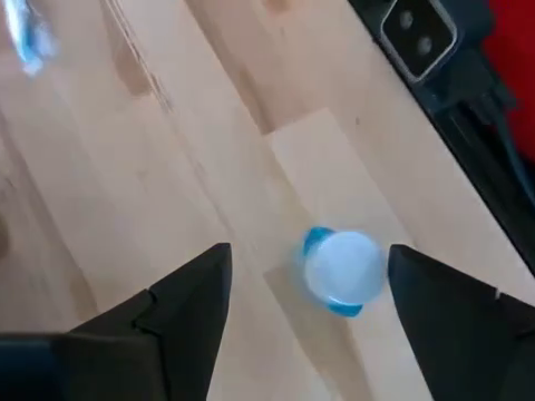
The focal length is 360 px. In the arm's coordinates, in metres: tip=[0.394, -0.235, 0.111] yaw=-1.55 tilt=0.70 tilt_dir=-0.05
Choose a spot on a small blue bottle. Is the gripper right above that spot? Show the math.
Small blue bottle: pixel (343, 271)
Spot straight below the gripper: (287, 297)
Offset right in the image ≈ 0.012 m
Offset up in the image ≈ 0.000 m
Image right, in the arm's axes = (cos(yaw), sin(yaw)) = (cos(-1.55), sin(-1.55)) = (0.021, -1.000)
Image up, in the arm's axes = (-sin(yaw), cos(yaw)) = (1.000, 0.021)
Move = offset right · image right + offset up · image up = 0.012 · (0.021, -1.000) + 0.000 · (1.000, 0.021) = (0.000, -0.012) m
Target = tip + move = (0.394, -0.235) + (0.000, -0.012) = (0.394, -0.247) m
Length of the move = √(0.000² + (-0.012)²) = 0.012 m
Lined up (within 0.02 m)? 0.012 < 0.02, so yes
